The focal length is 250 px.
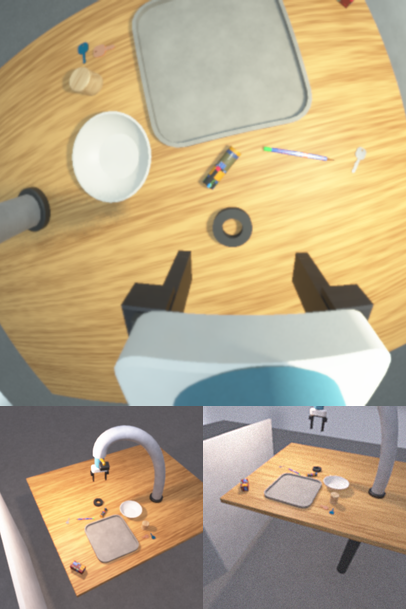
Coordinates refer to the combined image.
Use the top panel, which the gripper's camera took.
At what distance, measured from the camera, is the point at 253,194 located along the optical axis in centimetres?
39.0

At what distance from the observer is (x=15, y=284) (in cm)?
50.1

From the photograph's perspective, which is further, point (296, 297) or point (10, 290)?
point (10, 290)

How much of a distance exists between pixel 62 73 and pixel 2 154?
22.8cm

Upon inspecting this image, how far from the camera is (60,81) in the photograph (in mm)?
384

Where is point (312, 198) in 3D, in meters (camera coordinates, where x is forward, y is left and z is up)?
(0.379, -0.176, 0.008)

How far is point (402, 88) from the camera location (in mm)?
499

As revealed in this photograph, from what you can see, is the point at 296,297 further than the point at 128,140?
Yes

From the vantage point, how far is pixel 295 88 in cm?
34.4

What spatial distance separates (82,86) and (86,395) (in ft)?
2.770

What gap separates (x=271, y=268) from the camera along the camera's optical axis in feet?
1.353

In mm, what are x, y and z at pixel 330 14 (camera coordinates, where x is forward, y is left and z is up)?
(307, -210, 329)

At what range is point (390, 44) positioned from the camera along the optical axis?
1.525 ft

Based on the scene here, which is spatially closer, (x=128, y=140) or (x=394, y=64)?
(x=128, y=140)

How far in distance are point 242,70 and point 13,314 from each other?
82.3 centimetres

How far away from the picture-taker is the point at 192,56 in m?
0.351

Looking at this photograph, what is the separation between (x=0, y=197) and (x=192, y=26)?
0.535 meters

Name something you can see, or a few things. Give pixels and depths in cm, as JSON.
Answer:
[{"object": "bowl", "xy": [111, 157], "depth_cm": 39.8}, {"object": "key", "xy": [359, 157], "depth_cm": 35.2}, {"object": "tray", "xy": [218, 68], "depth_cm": 35.1}, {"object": "pencil", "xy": [296, 153], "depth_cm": 36.2}, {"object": "battery", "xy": [221, 167], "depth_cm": 36.5}, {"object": "cylinder", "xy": [86, 82], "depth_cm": 33.4}]
